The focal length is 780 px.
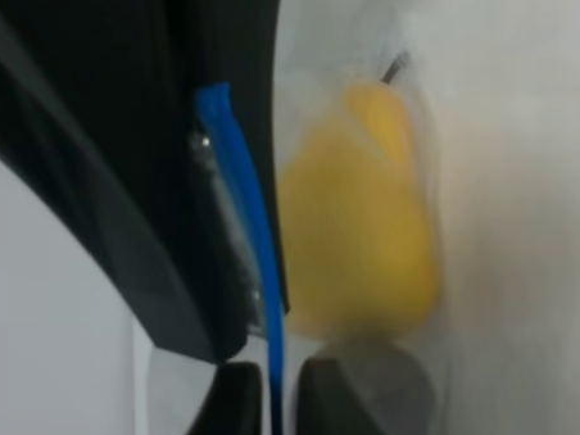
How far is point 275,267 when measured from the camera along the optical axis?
0.395 ft

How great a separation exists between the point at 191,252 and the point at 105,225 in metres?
0.014

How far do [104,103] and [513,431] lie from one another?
0.160 m

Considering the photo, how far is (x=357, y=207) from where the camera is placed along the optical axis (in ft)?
0.735

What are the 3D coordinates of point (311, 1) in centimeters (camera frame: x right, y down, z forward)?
(0.7, -7.2, 26.4)

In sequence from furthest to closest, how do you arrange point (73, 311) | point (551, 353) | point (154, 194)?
point (73, 311) → point (551, 353) → point (154, 194)

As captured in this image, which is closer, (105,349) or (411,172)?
(411,172)

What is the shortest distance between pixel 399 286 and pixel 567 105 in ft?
0.216

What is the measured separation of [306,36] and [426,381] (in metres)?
0.120

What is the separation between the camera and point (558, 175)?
0.644ft

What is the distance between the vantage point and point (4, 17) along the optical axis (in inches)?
3.44

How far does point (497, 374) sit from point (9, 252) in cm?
33.3

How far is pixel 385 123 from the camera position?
8.98 inches

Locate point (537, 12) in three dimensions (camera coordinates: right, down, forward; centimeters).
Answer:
(6.1, -5.1, 19.7)

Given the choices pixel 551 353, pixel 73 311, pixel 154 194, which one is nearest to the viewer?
pixel 154 194

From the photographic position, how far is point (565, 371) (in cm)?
20.0

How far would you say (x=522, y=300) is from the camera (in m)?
0.208

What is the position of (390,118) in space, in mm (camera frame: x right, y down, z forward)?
(29, -29, 228)

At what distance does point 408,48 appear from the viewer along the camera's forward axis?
231 millimetres

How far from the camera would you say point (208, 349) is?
0.417ft

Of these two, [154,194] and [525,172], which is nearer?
[154,194]

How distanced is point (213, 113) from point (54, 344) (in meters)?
0.402

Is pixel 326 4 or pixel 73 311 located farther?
pixel 73 311
